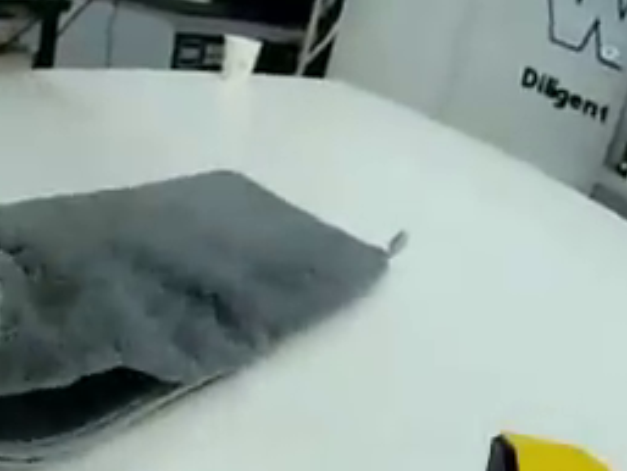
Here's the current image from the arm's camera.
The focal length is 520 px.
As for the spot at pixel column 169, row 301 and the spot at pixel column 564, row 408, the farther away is the spot at pixel column 564, row 408.
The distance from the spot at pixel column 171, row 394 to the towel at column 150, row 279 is 3.4 in.
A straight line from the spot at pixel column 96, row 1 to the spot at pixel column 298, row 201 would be 96.9 in long.
